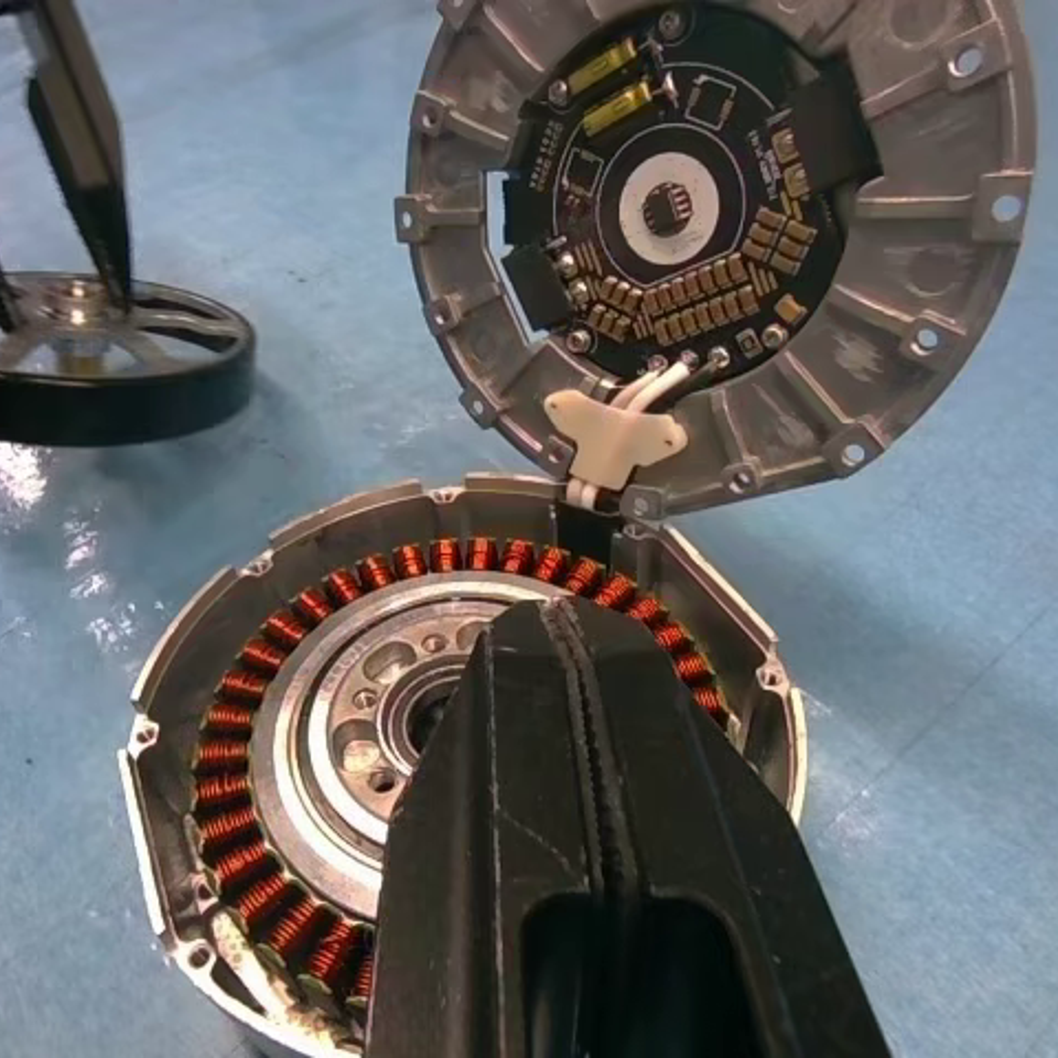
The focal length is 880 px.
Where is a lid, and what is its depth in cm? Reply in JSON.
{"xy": [748, 210], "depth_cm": 12.8}
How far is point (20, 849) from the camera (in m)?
0.15
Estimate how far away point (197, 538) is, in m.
0.20
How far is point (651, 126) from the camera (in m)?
0.13
